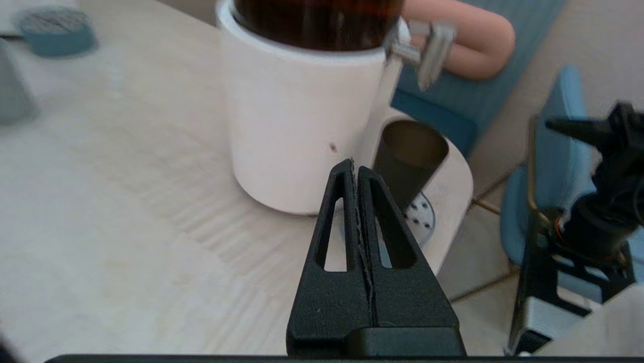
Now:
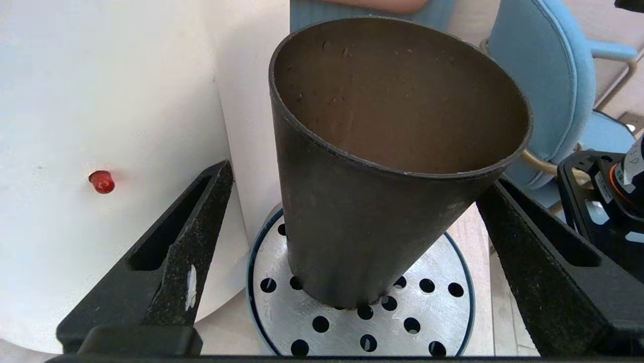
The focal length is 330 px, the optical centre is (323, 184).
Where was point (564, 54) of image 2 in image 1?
[574, 141]
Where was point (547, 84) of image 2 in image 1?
[561, 159]
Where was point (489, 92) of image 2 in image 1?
[443, 149]
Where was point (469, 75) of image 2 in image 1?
[440, 143]
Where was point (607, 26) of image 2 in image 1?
out of view
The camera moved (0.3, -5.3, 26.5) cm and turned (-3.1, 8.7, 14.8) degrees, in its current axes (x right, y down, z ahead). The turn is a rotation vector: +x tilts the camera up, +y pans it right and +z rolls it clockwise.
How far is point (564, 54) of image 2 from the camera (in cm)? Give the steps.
In image 1: (574, 141)
Lens distortion: small
Without the rotation = (574, 141) rotated by (3.1, -8.7, -14.8) degrees = (486, 76)
Disparity in x = 486 − 564 = -78 px
Pixels from centre = 486 − 323 = 163 px
Depth = (focal length × move right − pixels from centre × move ahead) / disparity = (330 × 0.3 − 163 × 26.5) / (-78) = (99 − 4319.5) / (-78) = -4220.5 / (-78) = 54.1 cm
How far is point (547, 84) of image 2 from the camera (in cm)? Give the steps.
In image 1: (561, 159)
Lens distortion: small
Without the rotation = (561, 159) rotated by (3.1, -8.7, -14.8) degrees = (479, 95)
Disparity in x = 479 − 547 = -68 px
Pixels from centre = 479 − 323 = 156 px
Depth = (focal length × move right − pixels from centre × move ahead) / disparity = (330 × 0.3 − 156 × 26.5) / (-68) = (99 − 4134) / (-68) = -4035 / (-68) = 59.3 cm
